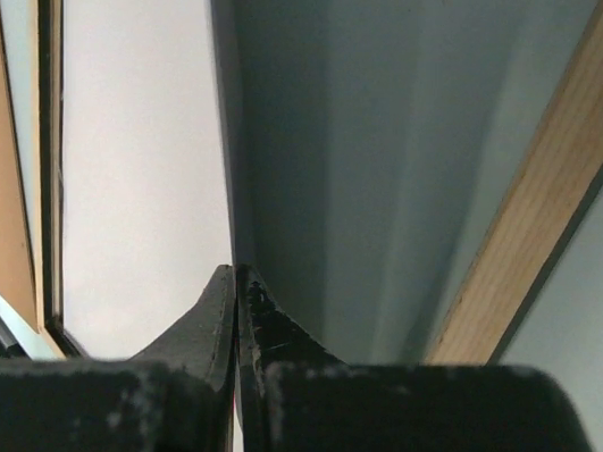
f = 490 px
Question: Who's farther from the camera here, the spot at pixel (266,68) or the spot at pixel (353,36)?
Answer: The spot at pixel (266,68) lies farther out.

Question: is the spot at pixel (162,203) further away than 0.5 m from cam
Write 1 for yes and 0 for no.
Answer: 0

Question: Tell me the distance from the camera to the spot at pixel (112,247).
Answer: The spot at pixel (112,247) sits about 0.333 m away.

